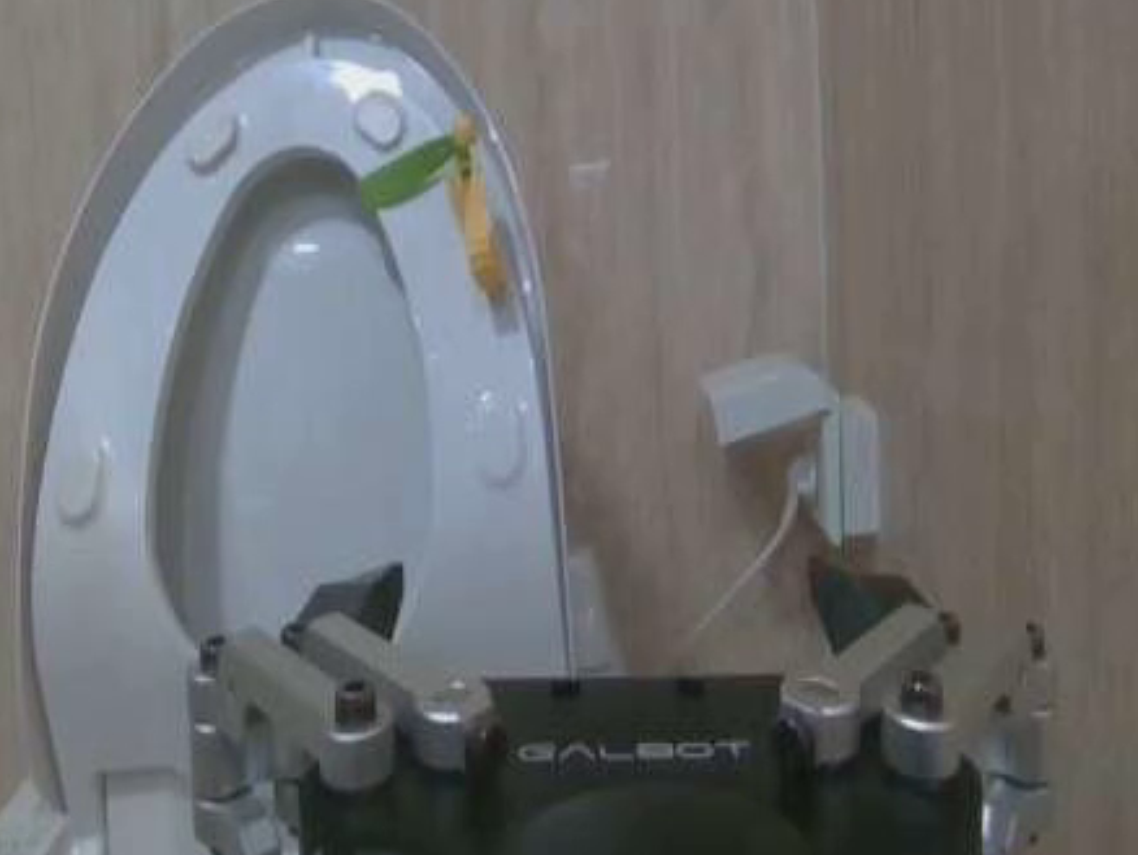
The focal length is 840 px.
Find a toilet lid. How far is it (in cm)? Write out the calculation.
Pixel: (284, 401)
Endpoints: (26, 418), (550, 385)
Apparent size = √((550 − 26)² + (418 − 385)²) = 525 px
Actual size ≈ 37.2 cm
Depth = focal length × actual size ÷ apparent size = 840 × 37.2 ÷ 525 = 59.5 cm
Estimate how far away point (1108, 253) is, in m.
0.455
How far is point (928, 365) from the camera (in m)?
0.685
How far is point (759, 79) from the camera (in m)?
0.937
